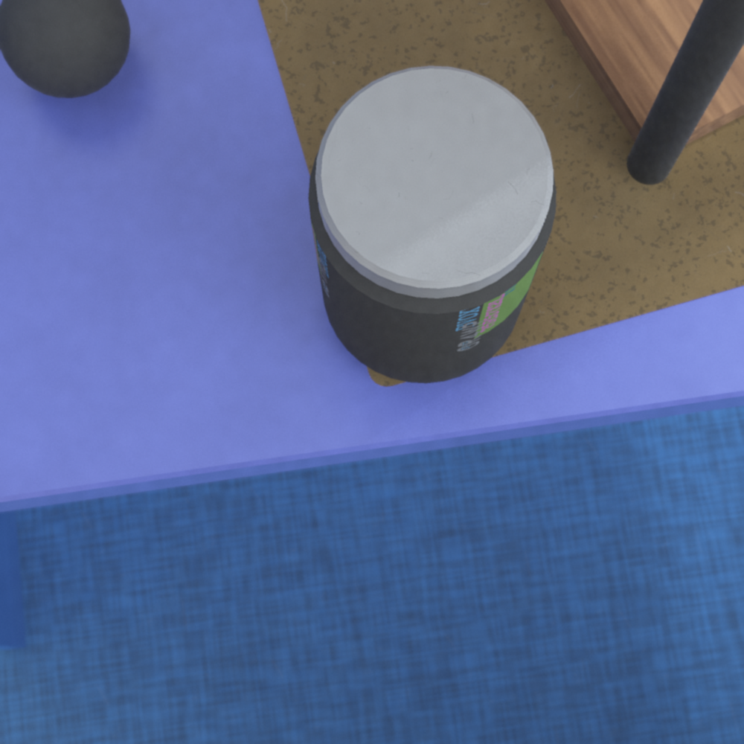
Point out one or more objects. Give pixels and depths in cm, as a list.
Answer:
- ball (65, 44): 51.9 cm

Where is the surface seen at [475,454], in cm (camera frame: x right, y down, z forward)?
(12.1, 9.6, 145.5)

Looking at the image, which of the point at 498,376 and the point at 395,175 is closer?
the point at 395,175

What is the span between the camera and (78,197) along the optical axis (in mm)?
557

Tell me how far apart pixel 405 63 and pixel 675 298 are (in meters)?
0.162

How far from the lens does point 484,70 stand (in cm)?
56.8

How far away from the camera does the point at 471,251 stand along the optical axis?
0.409m

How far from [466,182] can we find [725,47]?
105mm

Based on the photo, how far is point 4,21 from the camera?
52.4cm

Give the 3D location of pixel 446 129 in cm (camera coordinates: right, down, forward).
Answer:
(2.5, -8.1, 41.9)

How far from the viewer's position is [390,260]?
1.341ft

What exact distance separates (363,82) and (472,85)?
0.153 m

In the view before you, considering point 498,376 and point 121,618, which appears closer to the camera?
point 498,376

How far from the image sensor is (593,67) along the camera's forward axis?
1.843ft

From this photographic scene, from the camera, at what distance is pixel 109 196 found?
557 millimetres

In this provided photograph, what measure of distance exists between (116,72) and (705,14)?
257 millimetres

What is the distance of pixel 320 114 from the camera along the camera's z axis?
56.4cm

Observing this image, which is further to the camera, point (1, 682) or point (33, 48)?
point (1, 682)
